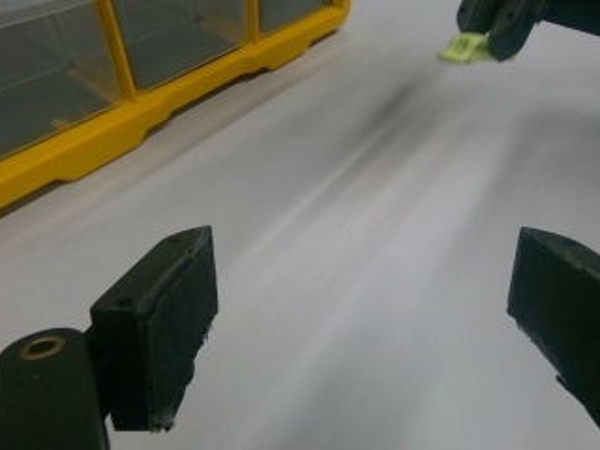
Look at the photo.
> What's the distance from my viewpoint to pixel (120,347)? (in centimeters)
6.6
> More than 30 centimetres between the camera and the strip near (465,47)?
no
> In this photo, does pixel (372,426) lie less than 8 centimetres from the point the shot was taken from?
no
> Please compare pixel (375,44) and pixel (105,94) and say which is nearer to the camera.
pixel (105,94)
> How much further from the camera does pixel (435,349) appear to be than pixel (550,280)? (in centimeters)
11.7
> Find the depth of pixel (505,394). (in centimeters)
18.5
